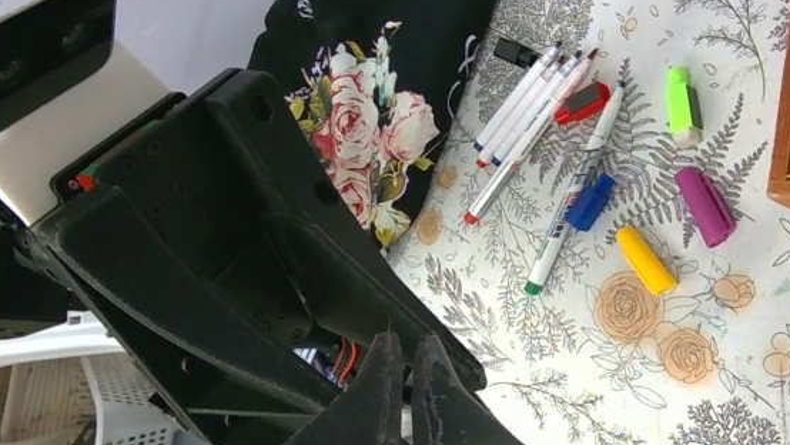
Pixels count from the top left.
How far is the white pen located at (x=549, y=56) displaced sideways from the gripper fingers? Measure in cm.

8.3 centimeters to the right

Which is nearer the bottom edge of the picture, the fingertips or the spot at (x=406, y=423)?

the spot at (x=406, y=423)

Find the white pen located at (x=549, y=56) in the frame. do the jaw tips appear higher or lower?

lower

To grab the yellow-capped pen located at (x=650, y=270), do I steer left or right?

right

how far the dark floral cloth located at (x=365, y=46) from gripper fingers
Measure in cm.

39.4 centimeters

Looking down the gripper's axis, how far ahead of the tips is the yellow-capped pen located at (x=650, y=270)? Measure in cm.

12.3 centimeters

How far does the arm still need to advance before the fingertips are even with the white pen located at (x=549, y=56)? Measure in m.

0.267 meters

